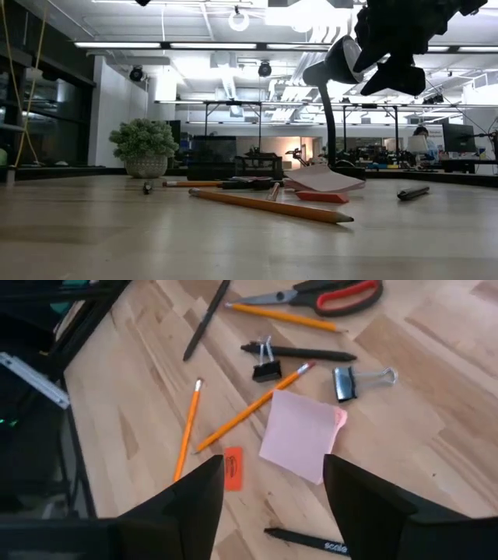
end effector line-up move for the pen @ (307,540) (inches; count right and up as positive): (1.6, -5.2)
depth at the pen @ (307,540) (inches): 9.3
